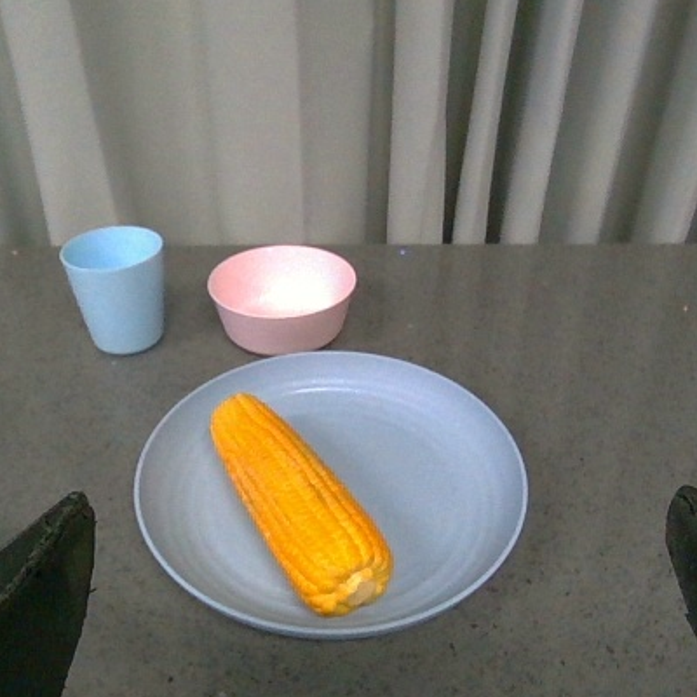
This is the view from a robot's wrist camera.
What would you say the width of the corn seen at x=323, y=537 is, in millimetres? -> 47 mm.
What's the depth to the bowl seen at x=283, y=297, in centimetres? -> 61.4 cm.
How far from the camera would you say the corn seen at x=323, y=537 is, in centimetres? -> 33.9 cm.
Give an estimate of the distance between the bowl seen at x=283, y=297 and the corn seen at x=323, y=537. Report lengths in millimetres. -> 311 mm.
